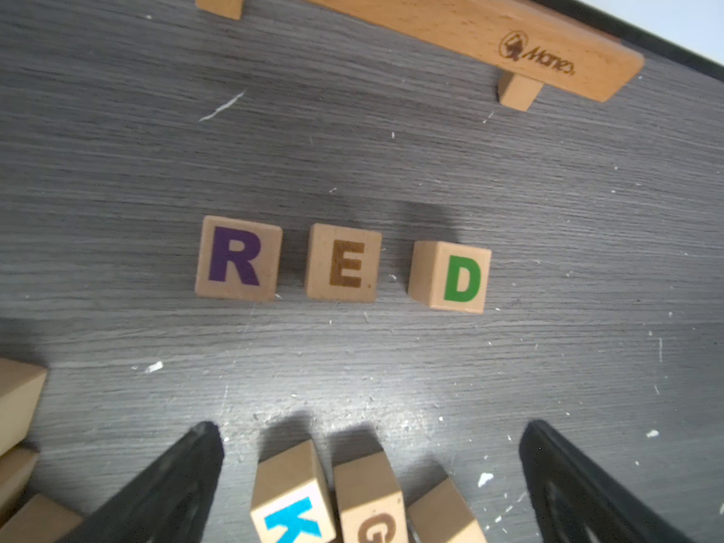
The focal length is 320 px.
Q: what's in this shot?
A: Wooden letter blocks spelling RED on a dark wood-grain surface, with more blocks around the edges, a wooden bar at the top and two dark gripper fingers at the bottom.
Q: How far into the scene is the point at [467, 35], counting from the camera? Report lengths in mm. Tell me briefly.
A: It's 120 mm away.
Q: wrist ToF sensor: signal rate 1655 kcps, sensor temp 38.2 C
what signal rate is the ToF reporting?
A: 1655 kcps
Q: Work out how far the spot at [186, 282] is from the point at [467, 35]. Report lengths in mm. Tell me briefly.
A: Approximately 154 mm.
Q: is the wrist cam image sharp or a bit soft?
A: A bit soft
